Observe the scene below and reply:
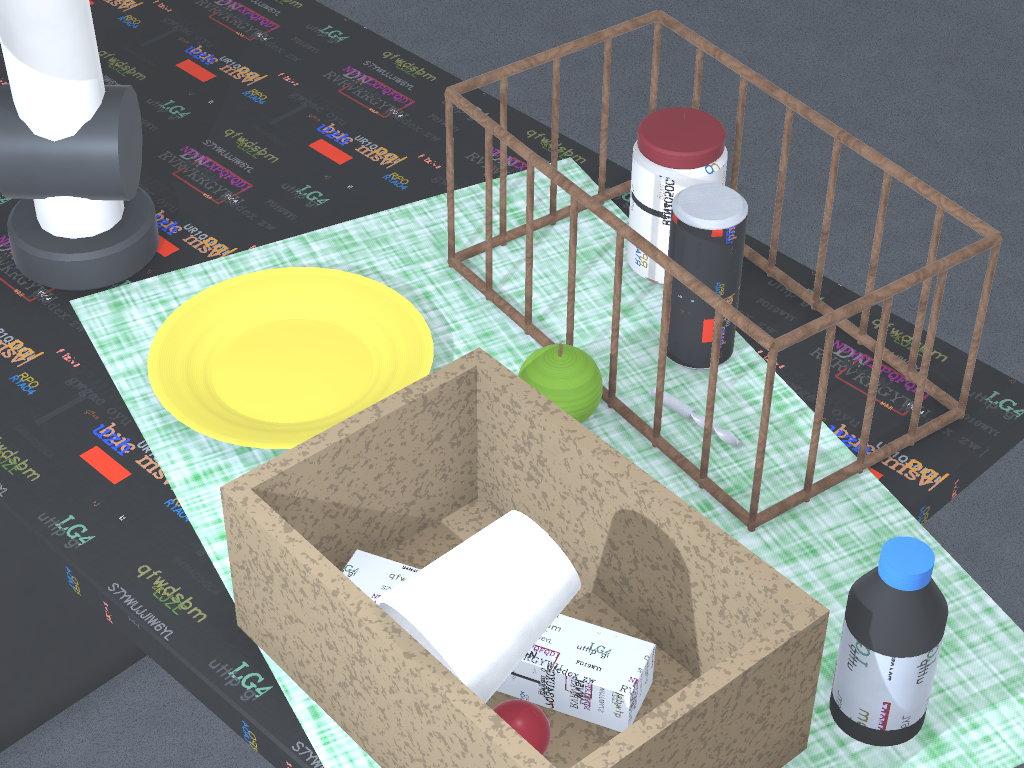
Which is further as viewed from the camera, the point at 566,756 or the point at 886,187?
the point at 886,187

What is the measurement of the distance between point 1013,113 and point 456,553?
2.601 m

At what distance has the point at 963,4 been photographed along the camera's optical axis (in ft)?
12.153

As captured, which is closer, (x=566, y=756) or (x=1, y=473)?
(x=566, y=756)

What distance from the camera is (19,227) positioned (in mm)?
1468

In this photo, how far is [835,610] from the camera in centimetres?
121.9

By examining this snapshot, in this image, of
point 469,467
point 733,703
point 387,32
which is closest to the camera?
point 733,703

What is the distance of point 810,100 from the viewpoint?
3.438m

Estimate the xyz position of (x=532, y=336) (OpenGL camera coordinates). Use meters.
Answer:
(0.015, 0.035, -1.417)

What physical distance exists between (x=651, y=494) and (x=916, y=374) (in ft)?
1.111

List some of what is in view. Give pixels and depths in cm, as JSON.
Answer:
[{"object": "plate", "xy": [286, 354], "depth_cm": 140.2}, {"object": "bottle", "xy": [889, 646], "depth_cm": 108.0}]

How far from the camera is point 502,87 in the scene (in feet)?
4.649

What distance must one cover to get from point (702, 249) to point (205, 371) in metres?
0.368

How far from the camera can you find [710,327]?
1.367 metres

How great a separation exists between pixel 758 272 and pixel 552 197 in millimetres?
173

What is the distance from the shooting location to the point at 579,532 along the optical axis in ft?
3.953

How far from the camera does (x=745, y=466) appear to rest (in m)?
1.320

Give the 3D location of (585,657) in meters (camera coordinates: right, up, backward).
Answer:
(0.044, -0.162, -1.136)
